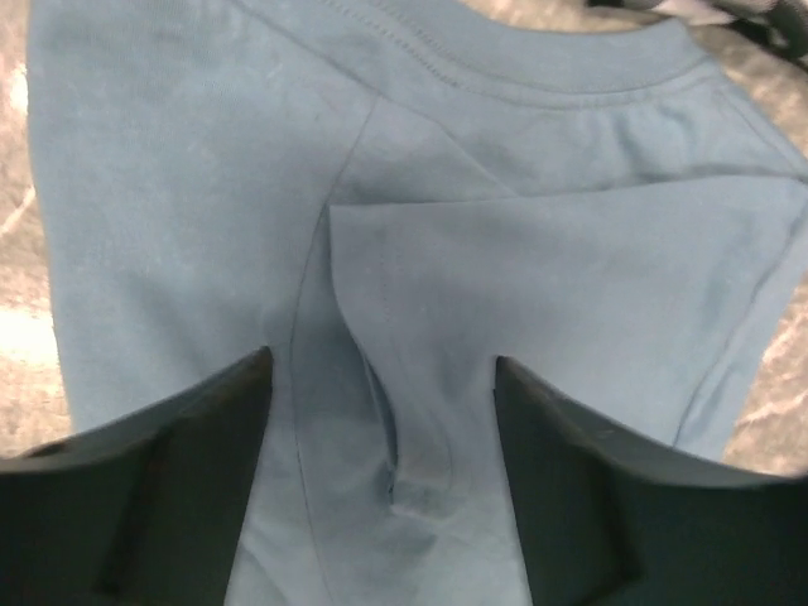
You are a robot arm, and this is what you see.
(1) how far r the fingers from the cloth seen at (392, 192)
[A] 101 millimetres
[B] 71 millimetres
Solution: [B] 71 millimetres
